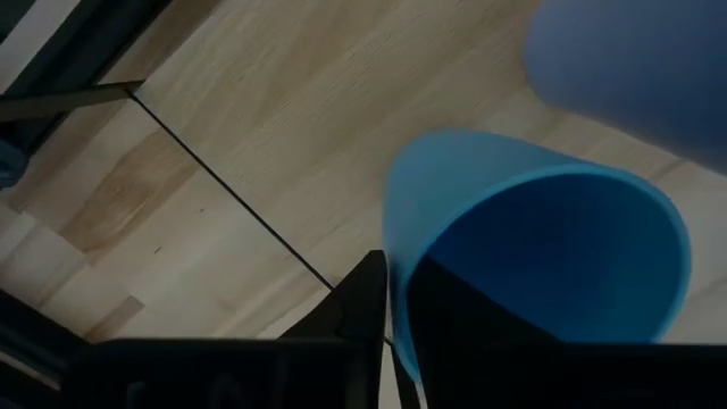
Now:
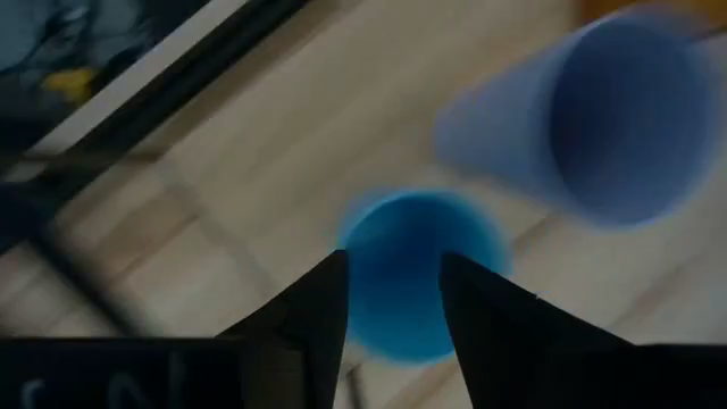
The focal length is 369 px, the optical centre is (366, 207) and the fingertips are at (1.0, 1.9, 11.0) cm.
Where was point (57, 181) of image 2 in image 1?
[11, 131]
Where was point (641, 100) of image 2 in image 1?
out of view
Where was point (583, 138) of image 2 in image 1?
out of view
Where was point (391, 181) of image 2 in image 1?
[460, 124]
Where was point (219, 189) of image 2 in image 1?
[222, 135]
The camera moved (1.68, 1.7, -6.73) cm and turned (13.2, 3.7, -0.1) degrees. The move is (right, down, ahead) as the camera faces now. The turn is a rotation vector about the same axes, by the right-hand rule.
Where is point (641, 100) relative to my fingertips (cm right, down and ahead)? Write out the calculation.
Match in image 1: out of view, so can't triangulate
Estimated depth ≈ 15.1 cm
Right of the camera ≈ 11.4 cm
Down from the camera ≈ -4.5 cm
From the fingertips = (right, down, depth) - fingertips = (11.4, -4.5, 15.1) - (1.0, 1.9, 11.0) = (10.4, -6.4, 4.1) cm
Between the fingers? no
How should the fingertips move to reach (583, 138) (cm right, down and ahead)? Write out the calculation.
Match in image 1: out of view, so can't triangulate
Estimated depth ≈ 18.1 cm
Right of the camera ≈ 10.8 cm
Down from the camera ≈ -3.5 cm
From the fingertips = (right, down, depth) - fingertips = (10.8, -3.5, 18.1) - (1.0, 1.9, 11.0) = (9.8, -5.4, 7.1) cm
Between the fingers? no
